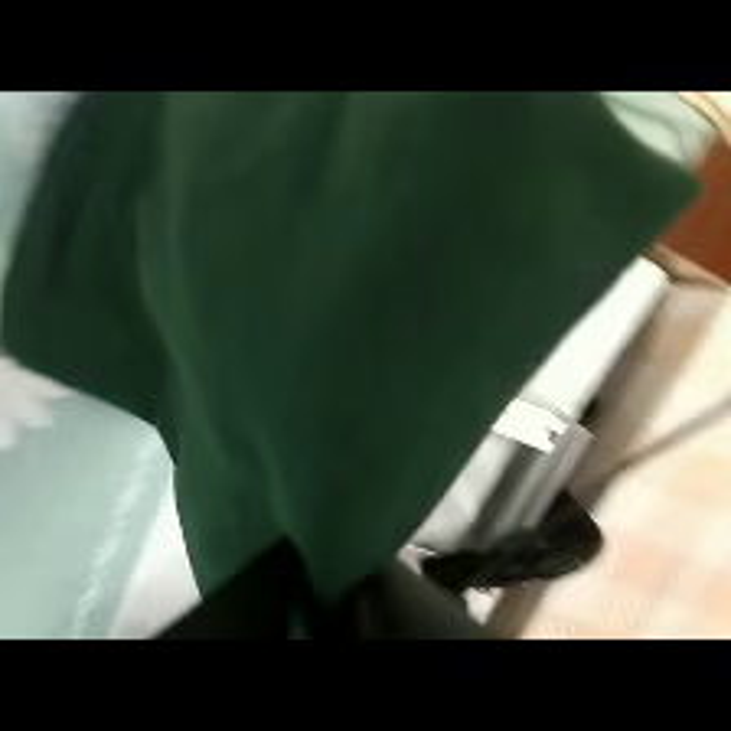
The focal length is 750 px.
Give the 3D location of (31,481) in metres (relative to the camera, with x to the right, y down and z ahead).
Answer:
(-0.169, 0.044, 0.441)

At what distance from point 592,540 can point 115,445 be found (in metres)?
0.31

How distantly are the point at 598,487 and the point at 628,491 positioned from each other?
0.02 m

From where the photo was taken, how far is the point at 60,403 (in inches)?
16.93

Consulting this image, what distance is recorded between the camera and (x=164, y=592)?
465mm

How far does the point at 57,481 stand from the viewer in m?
0.44

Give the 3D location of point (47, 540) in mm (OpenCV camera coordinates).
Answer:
(-162, 80, 449)

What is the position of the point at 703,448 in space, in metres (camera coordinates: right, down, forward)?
(0.246, 0.027, 0.478)

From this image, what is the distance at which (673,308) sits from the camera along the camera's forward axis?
17.86 inches

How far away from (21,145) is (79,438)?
0.539ft

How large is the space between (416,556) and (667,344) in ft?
0.67

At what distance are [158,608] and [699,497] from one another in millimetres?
354

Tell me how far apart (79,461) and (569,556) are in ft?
1.03

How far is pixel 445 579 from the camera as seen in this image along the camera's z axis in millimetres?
489

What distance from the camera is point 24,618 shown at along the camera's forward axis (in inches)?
18.02

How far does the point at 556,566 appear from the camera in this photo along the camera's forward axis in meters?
0.49

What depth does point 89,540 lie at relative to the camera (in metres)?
0.45

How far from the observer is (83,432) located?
439mm
